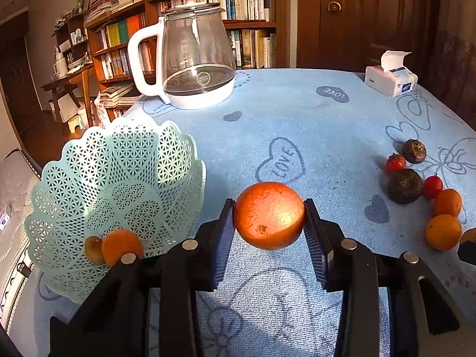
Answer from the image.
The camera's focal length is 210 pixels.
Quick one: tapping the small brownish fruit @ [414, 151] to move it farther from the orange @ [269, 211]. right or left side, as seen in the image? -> left
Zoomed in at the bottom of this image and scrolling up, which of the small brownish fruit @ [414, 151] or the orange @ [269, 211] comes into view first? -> the orange
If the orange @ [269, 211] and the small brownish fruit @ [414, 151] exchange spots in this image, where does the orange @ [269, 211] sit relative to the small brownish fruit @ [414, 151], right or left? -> right
